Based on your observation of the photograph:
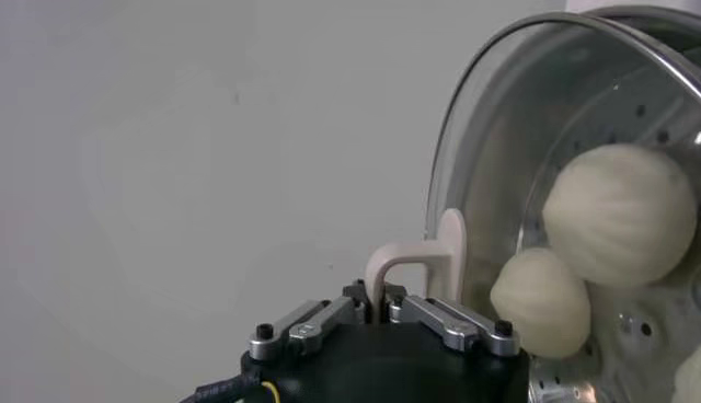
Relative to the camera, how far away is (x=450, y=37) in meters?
0.457

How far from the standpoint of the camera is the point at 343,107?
18.56 inches

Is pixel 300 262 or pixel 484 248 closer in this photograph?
pixel 484 248

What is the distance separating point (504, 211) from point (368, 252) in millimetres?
238

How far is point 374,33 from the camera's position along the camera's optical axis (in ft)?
1.489

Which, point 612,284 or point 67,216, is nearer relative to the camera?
point 612,284

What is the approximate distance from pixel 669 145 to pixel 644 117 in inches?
2.31

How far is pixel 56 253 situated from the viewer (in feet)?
1.682

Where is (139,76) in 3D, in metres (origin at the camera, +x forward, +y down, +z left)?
(0.471, -0.173, 0.278)

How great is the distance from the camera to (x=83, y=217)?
50.4 cm

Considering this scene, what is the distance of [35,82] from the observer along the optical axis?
1.559 feet

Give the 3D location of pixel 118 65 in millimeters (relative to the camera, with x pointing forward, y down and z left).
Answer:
(469, -186, 304)

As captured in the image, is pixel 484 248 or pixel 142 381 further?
pixel 142 381

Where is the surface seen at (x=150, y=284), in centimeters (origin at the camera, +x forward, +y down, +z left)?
(52.0, 11.1, 29.0)

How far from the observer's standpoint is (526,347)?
0.843ft

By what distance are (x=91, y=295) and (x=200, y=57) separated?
0.376m

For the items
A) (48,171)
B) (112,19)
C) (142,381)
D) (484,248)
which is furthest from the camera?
(142,381)

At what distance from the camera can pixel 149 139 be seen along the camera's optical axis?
0.485 metres

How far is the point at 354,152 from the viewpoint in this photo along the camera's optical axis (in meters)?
0.483

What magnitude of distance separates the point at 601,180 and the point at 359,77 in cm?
34.2

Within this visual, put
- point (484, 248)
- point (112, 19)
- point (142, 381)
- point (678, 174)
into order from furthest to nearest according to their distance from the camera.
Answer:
point (142, 381)
point (112, 19)
point (484, 248)
point (678, 174)

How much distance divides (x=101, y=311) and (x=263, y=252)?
0.858ft

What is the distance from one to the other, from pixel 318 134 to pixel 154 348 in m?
0.400
